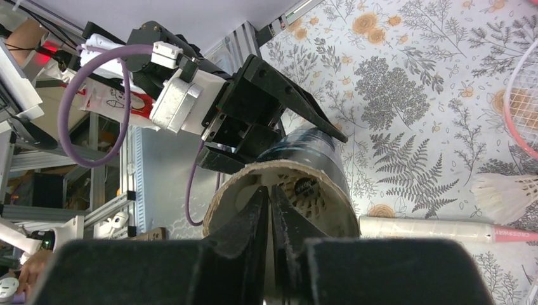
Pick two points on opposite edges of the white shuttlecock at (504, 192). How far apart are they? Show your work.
Real span ~ 6.0 cm
Endpoints: (504, 175), (504, 223)
Span in the image = 223 - 175 = 48 px
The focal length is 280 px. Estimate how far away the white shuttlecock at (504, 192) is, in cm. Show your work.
Distance = focal length * real span / span in the image = 280 * 6.0 / 48 = 35.0 cm
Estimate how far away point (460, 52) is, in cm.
42.4
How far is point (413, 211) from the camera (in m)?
0.407
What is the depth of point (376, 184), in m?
0.445
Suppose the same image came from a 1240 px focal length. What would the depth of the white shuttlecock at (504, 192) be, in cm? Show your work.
Distance = focal length * real span / span in the image = 1240 * 6.0 / 48 = 155.0 cm
